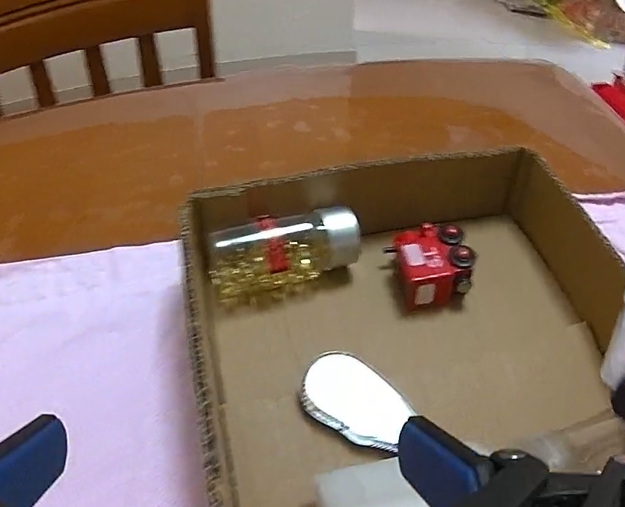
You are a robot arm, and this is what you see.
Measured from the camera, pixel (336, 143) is 48 centimetres away.
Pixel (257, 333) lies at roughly 32 centimetres from the camera.
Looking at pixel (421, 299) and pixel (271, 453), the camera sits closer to pixel (271, 453).
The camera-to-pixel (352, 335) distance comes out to 32 centimetres.
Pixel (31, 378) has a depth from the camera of 30 centimetres.
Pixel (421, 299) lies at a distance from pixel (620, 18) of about 310 centimetres.
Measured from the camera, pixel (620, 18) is 251 centimetres away.
